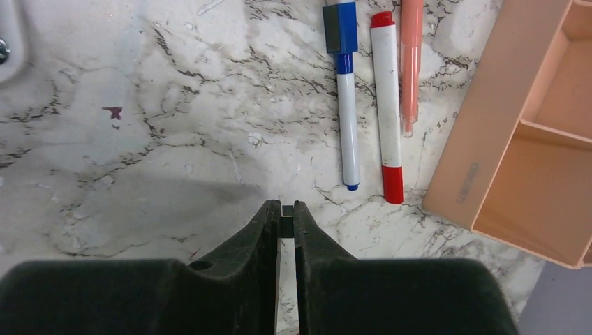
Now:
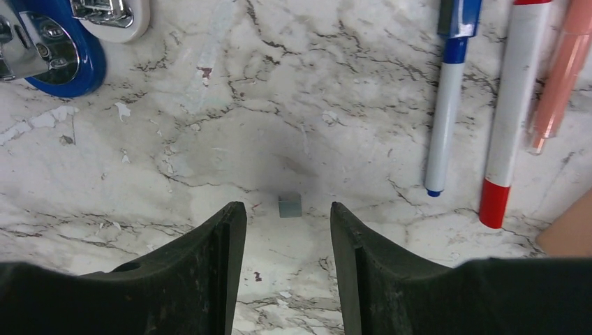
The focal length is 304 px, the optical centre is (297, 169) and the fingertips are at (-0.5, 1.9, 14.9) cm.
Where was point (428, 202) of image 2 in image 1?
[348, 198]
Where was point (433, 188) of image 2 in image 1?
[352, 182]
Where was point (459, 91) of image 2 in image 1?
[354, 95]
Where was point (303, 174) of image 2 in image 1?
[239, 203]
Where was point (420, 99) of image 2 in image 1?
[325, 108]
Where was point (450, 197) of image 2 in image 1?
[363, 188]
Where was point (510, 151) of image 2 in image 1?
[396, 136]
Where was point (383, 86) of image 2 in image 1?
[296, 102]
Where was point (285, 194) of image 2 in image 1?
[223, 229]
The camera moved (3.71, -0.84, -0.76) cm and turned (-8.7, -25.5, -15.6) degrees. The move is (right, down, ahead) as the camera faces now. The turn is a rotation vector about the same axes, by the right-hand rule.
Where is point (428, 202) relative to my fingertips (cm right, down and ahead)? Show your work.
Match in image 1: (348, 198)
Lens distortion: small
Corrected for the turn = (348, 198) rotated by (8.7, 25.5, 15.6) degrees = (501, 189)
Parallax in x = 501 - 428 = 73 px
Pixels from centre = 501 - 297 = 204 px
Depth = (focal length * move right - pixels from centre * move ahead) / parallax = (304 * 3.71 - 204 * (-0.76)) / 73 = (1127.84 - (-155.04)) / 73 = 1282.88 / 73 = 17.6 cm
Right of the camera = (x - centre x) * depth / focal length = (428 - 297) * 17.6 / 304 = 7.6 cm
Down from the camera = (y - centre y) * depth / focal length = (202 - 169) * 17.6 / 304 = 1.9 cm
Offset = (right, down, depth) - fingertips = (7.6, 1.9, 17.6) - (-0.5, 1.9, 14.9) = (8.1, 0.0, 2.7) cm
Between the fingers? no
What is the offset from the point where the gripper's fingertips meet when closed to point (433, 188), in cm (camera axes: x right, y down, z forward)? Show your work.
Match in image 1: (352, 182)
Lens distortion: small
Corrected for the turn = (352, 182) rotated by (8.7, 25.5, 15.6) degrees = (514, 172)
Parallax in x = 514 - 433 = 81 px
Pixels from centre = 514 - 297 = 217 px
Depth = (focal length * move right - pixels from centre * move ahead) / parallax = (304 * 3.71 - 217 * (-0.76)) / 81 = (1127.84 - (-164.92)) / 81 = 1292.76 / 81 = 16.0 cm
Right of the camera = (x - centre x) * depth / focal length = (433 - 297) * 16.0 / 304 = 7.2 cm
Down from the camera = (y - centre y) * depth / focal length = (188 - 169) * 16.0 / 304 = 1.0 cm
Offset = (right, down, depth) - fingertips = (7.2, 1.0, 16.0) - (-0.5, 1.9, 14.9) = (7.7, -0.9, 1.1) cm
Between the fingers? no
